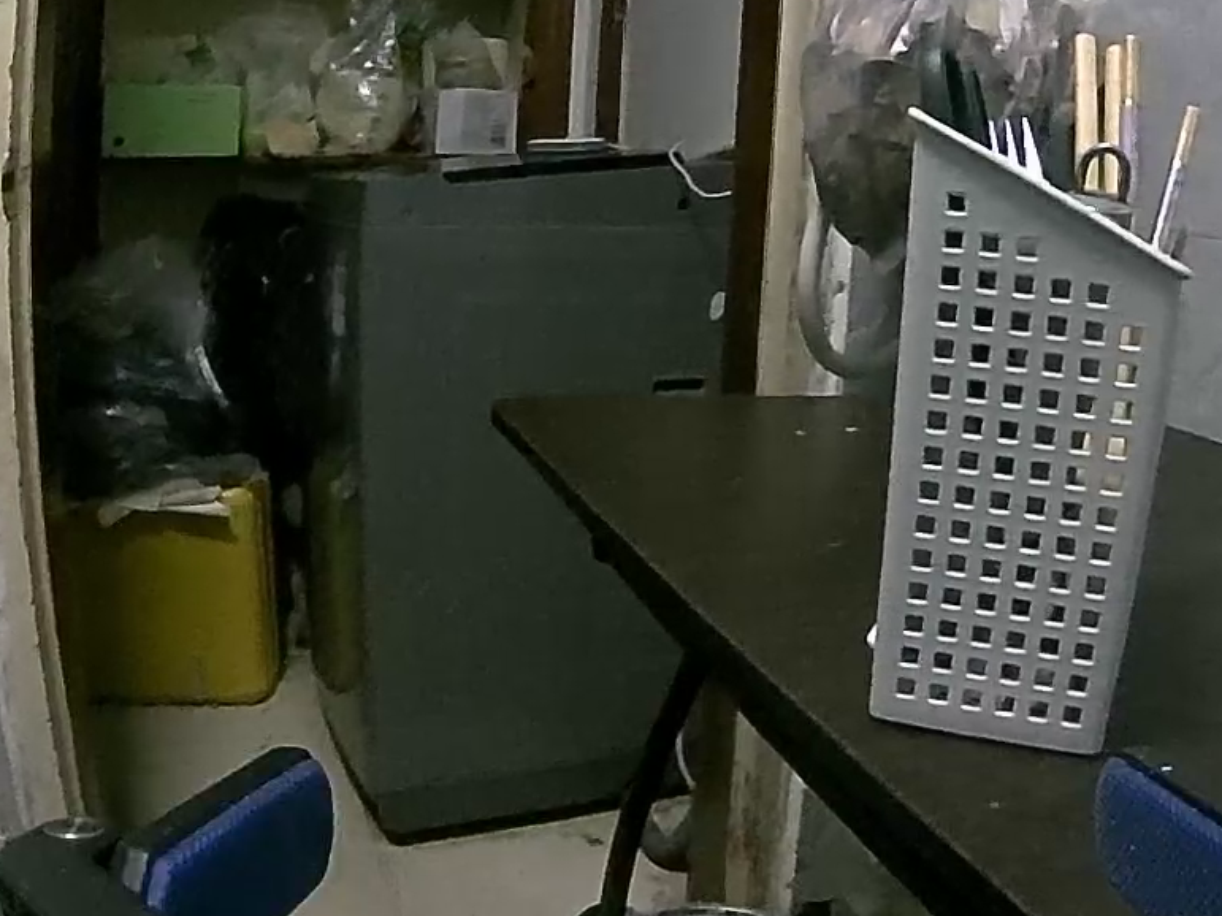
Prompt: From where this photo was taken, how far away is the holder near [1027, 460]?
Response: 315 millimeters

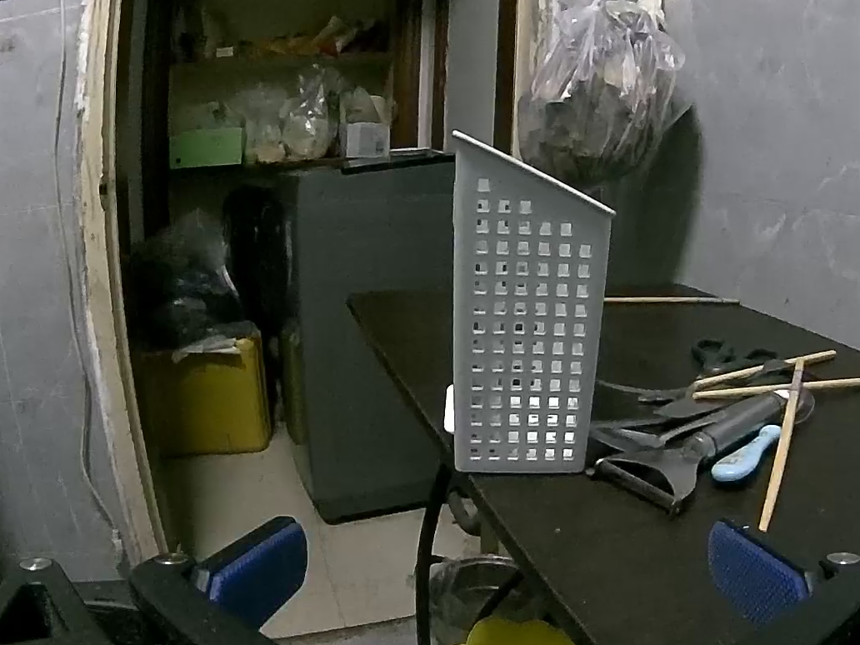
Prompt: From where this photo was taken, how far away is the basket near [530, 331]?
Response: 314 millimeters

